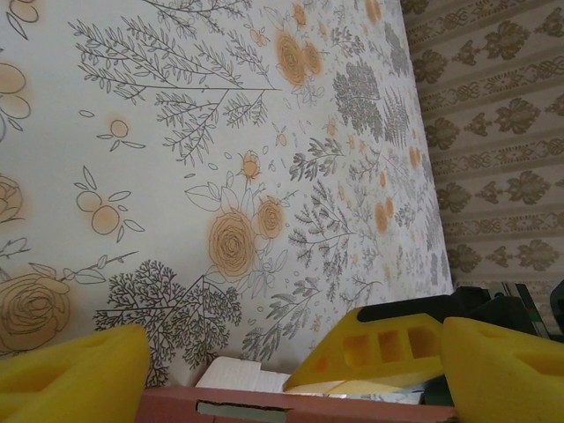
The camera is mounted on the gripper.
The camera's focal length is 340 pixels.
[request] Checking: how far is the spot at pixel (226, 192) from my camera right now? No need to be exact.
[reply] 8 in
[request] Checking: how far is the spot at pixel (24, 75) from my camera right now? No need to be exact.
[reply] 5 in
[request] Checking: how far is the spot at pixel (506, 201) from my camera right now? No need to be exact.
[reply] 27 in
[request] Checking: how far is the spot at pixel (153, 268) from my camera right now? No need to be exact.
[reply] 6 in
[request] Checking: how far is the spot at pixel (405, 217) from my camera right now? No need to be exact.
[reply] 20 in
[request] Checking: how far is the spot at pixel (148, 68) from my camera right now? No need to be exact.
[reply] 7 in
